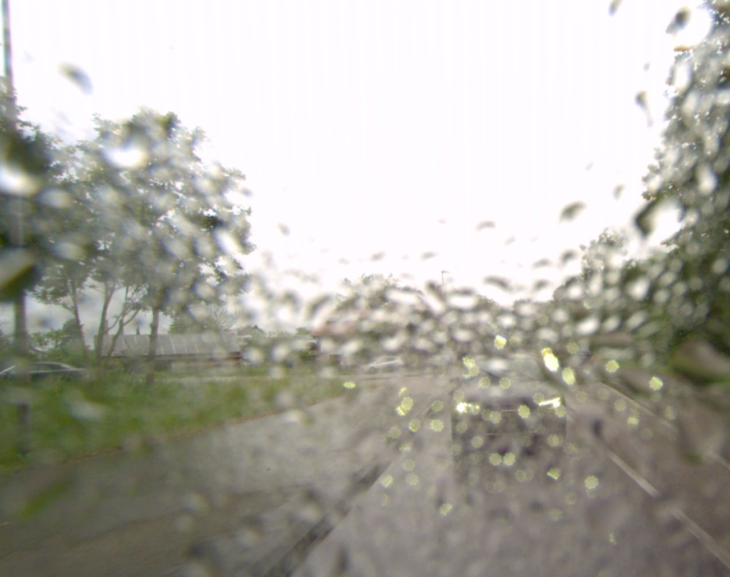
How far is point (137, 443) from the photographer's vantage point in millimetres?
9192

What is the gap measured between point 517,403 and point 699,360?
1934 centimetres

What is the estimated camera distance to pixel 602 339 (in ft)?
139

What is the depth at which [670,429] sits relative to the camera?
826cm

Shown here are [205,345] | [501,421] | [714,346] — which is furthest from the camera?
[205,345]

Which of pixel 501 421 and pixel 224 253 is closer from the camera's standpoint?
pixel 501 421

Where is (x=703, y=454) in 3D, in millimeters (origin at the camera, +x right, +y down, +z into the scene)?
(4766, 2320, 6091)

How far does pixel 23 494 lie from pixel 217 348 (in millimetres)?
43584

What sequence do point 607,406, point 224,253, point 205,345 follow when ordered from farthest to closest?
1. point 205,345
2. point 224,253
3. point 607,406

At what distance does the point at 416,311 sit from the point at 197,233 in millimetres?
35228

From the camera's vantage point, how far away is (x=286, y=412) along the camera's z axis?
1348 cm

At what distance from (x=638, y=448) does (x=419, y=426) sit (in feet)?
15.1

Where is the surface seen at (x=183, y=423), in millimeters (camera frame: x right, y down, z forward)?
(-3293, 2661, 10944)

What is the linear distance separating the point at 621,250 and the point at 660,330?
3156cm

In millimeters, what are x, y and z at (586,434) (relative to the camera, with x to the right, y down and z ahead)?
(4013, 2628, 8434)

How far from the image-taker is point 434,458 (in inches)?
299

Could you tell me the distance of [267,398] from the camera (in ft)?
52.7

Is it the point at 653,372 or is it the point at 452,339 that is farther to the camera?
the point at 452,339

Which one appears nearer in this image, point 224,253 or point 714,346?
point 224,253

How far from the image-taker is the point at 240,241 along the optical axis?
20.5 m

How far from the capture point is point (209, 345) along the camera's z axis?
50234 mm

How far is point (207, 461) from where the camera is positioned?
26.3 feet

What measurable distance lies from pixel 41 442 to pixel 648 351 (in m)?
29.6
